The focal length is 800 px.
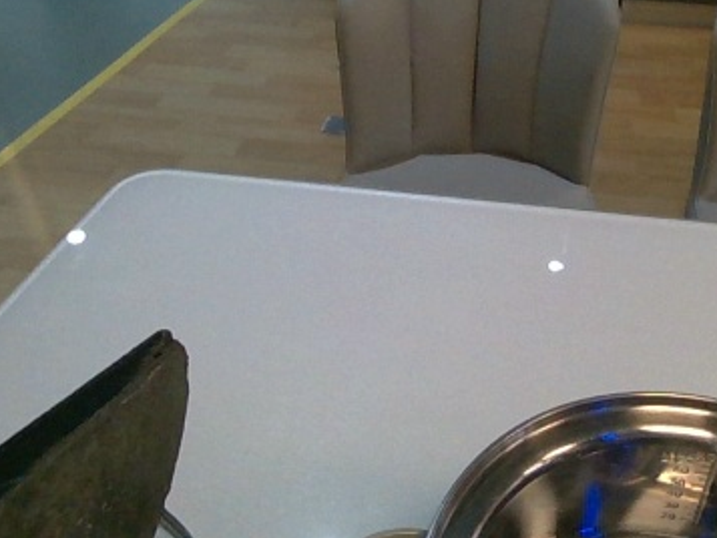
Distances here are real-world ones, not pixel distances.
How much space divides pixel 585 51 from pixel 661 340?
78.9 centimetres

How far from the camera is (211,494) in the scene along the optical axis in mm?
534

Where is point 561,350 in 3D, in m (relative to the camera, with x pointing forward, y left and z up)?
(0.630, -0.161, -0.064)

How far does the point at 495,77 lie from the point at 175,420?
55.85 inches

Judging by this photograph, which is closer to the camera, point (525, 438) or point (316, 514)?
point (525, 438)

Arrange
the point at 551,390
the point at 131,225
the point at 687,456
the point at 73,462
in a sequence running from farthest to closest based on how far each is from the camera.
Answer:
the point at 131,225, the point at 551,390, the point at 687,456, the point at 73,462

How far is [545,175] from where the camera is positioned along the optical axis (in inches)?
56.92

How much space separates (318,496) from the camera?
1.731ft

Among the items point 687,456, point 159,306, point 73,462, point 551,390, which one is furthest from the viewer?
point 159,306

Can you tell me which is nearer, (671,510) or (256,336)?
(671,510)

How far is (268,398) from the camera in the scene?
60.4 cm

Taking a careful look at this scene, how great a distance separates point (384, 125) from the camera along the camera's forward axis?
146.3 centimetres

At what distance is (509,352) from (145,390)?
56.1 cm

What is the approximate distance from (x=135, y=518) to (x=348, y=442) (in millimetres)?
481

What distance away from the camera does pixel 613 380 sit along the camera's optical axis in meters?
0.601

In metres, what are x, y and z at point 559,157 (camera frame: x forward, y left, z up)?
(1.428, -0.367, 0.203)

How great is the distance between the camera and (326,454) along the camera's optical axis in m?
0.557

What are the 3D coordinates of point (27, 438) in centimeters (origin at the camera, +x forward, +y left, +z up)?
(8.2, 3.2, -1.6)

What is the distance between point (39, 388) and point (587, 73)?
3.304 ft

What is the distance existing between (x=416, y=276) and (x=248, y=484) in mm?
253

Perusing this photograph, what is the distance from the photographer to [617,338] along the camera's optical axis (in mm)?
638

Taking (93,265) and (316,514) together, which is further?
(93,265)

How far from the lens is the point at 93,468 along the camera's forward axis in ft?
0.269
